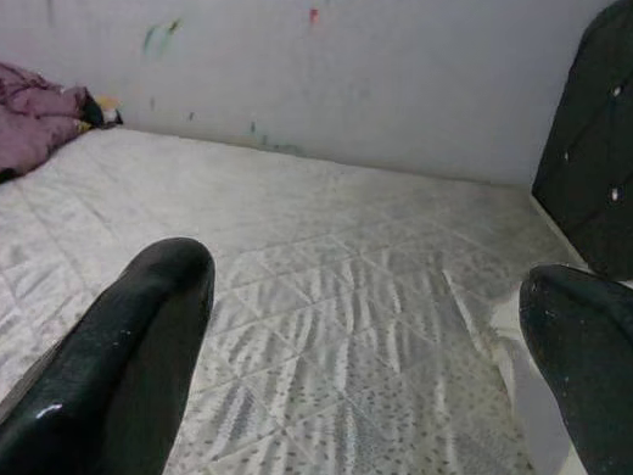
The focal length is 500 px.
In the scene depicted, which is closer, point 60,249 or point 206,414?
point 206,414

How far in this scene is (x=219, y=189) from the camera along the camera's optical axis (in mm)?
1159

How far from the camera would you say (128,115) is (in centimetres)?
147.6

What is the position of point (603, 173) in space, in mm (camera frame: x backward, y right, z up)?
(-1017, 606, 135)

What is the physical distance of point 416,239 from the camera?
1054 millimetres

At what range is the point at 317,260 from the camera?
0.93 m

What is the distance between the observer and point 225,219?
1029 millimetres

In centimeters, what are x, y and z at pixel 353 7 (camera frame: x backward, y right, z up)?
(-127.5, 9.6, 59.3)

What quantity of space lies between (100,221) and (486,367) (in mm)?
743

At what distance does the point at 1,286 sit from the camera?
75.1 cm

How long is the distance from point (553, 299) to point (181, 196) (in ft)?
3.52

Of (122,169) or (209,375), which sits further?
(122,169)

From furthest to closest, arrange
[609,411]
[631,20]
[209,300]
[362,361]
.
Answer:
[631,20], [362,361], [209,300], [609,411]

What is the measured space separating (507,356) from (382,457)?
225 millimetres

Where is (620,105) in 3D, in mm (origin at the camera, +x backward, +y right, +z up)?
(-992, 627, 273)

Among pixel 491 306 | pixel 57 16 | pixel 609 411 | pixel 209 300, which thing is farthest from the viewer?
pixel 57 16

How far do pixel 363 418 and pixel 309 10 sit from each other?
42.15 inches

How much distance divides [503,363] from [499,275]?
0.32m

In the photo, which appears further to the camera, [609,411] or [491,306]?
[491,306]

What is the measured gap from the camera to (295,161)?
54.72 inches

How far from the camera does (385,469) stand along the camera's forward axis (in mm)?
541

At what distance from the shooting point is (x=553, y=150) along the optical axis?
127.8 centimetres

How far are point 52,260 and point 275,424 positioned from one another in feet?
1.62
